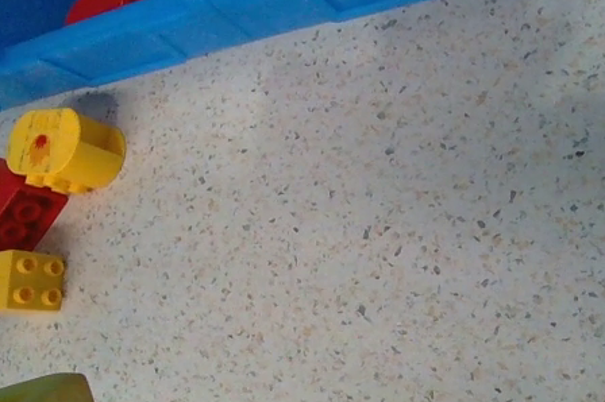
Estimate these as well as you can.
Viewing the camera frame correctly, on which side of the gripper is the red lego at (7, 212), left or right?

left

Which image half, right or left, should the arm drop a lid in so it shares a side with the round yellow lego at (65, 149)?

left

Rotating the image by a half turn, which half holds the square yellow lego at (14, 279), left or right?

right

